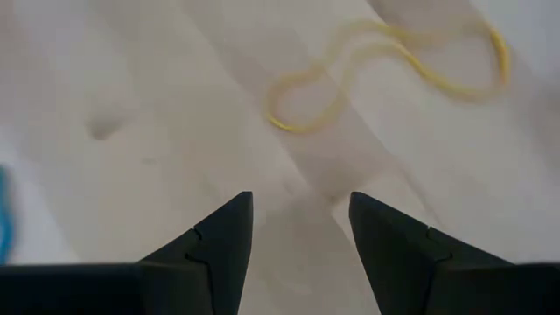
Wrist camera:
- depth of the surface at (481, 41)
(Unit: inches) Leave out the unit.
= 6.5
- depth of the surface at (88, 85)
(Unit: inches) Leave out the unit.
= 7.2
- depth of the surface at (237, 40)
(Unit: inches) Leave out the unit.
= 7.0
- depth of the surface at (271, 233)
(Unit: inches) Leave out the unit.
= 6.4
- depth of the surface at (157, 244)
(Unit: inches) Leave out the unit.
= 6.6
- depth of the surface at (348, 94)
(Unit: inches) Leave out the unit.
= 6.6
